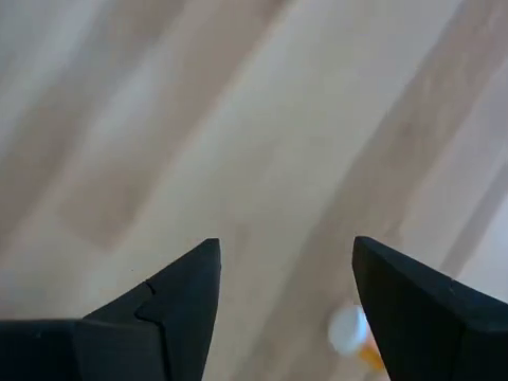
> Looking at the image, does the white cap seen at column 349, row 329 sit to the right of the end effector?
Yes.
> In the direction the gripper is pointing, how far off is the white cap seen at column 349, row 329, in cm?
7 cm ahead.
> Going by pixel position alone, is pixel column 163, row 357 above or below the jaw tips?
In the image, pixel column 163, row 357 is below the jaw tips.
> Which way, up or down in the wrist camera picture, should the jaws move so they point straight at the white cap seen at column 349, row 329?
It's down.
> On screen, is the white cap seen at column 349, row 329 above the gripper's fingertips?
No.
